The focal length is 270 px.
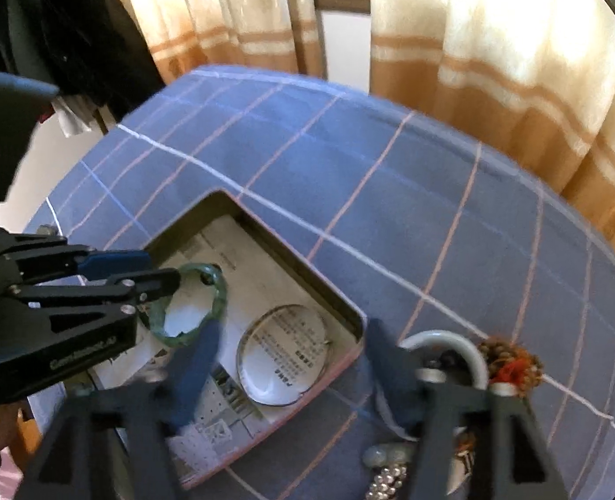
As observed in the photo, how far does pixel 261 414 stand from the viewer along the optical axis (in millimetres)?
152

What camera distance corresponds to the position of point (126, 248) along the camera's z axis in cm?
22.3

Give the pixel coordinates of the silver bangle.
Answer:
(247,341)

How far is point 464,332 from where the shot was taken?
0.17 metres

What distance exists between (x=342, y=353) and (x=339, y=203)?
123 millimetres

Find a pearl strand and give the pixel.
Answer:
[375, 494]

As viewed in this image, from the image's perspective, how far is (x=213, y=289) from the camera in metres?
0.20

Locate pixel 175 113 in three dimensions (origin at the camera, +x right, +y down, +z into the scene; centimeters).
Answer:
(-19.7, -20.9, 33.5)

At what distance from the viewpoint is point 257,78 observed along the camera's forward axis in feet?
1.16

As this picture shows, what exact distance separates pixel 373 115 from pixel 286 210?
16.1cm

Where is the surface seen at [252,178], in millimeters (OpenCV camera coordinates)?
(-52, -68, 248)

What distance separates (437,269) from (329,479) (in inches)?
6.69

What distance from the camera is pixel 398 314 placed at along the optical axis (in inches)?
7.04

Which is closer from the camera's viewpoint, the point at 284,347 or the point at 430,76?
the point at 284,347

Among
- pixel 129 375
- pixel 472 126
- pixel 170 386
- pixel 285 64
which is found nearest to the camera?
pixel 170 386

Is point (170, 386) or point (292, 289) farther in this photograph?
point (292, 289)

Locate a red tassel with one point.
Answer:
(513, 362)

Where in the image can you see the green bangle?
[219,292]

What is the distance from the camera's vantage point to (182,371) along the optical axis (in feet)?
0.23

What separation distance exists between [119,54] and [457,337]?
3.642 feet

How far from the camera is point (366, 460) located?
13.1 cm
